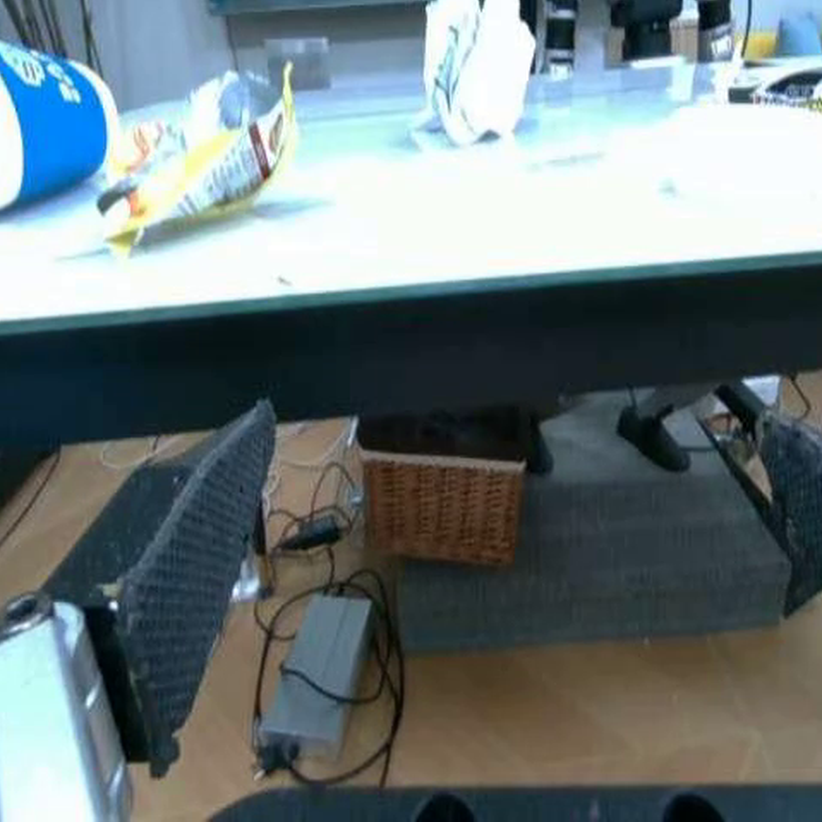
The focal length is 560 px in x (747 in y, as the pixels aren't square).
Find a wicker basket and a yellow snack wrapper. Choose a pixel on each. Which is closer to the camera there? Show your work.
Wicker basket: pixel (450, 508), depth ≈ 104.6 cm
Yellow snack wrapper: pixel (203, 170), depth ≈ 24.7 cm
Compare the depths: 24.7 < 104.6
Closer to the camera: yellow snack wrapper
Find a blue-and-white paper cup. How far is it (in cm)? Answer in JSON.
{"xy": [11, 122], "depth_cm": 29.2}
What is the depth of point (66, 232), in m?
0.28
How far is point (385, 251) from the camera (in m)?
0.23
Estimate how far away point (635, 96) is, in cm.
58.6
